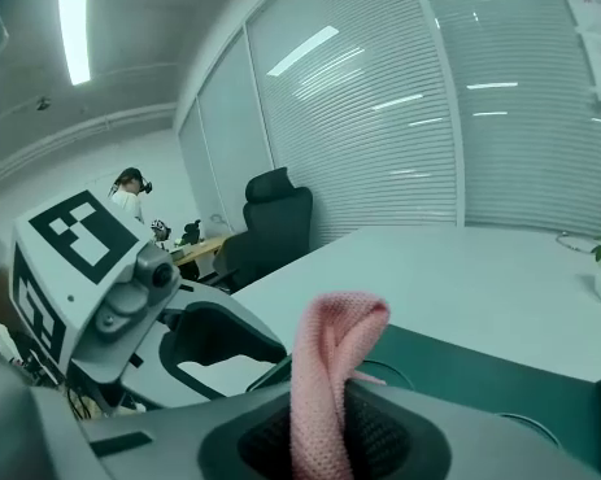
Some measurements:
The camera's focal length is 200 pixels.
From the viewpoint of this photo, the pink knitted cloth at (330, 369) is 82 millimeters away.
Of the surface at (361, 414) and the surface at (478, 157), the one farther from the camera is the surface at (478, 157).
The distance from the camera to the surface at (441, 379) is 90 millimeters.
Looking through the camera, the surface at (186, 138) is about 2462 millimeters away.
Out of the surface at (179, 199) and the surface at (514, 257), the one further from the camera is the surface at (179, 199).
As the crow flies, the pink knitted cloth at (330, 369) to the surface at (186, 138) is 3195 millimeters.
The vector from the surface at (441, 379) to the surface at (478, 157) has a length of 778 millimeters.
